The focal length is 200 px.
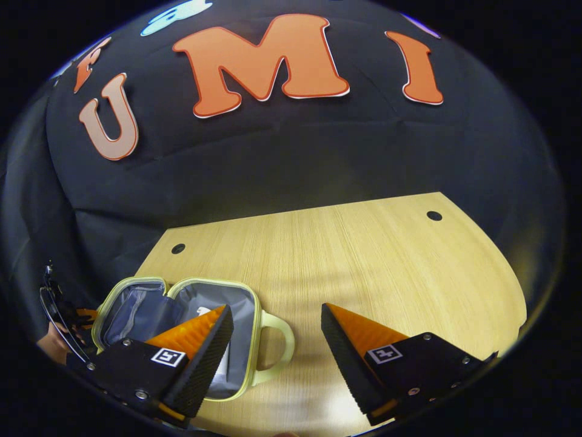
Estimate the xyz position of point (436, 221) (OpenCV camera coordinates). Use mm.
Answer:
(457, 7, 485)

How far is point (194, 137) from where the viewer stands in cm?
40.4

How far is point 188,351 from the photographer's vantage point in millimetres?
70

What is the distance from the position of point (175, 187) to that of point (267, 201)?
0.948ft

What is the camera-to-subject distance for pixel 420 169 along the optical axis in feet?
1.674

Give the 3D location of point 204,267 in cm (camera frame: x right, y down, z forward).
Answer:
(-23.7, 15.2, 48.2)

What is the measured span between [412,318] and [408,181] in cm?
47.4

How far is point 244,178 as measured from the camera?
518 mm

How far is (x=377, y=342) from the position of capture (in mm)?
80

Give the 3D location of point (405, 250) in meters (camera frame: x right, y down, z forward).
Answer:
(0.294, 0.089, 0.428)

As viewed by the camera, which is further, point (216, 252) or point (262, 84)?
point (216, 252)

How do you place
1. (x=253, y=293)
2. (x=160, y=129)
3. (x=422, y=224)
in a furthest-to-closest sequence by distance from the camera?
(x=422, y=224) > (x=160, y=129) > (x=253, y=293)

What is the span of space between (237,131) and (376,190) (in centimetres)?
45.7

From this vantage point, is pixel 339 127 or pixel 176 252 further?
pixel 176 252

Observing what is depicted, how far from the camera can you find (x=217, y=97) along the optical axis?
0.335 meters

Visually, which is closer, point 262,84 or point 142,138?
point 262,84

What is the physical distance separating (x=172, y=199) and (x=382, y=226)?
0.646 m

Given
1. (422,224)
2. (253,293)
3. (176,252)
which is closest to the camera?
(253,293)

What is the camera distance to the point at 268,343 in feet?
0.942

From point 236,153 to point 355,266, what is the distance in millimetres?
426

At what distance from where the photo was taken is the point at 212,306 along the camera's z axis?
0.353 meters

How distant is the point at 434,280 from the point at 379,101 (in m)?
0.489

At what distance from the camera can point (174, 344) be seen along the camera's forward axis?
72 mm
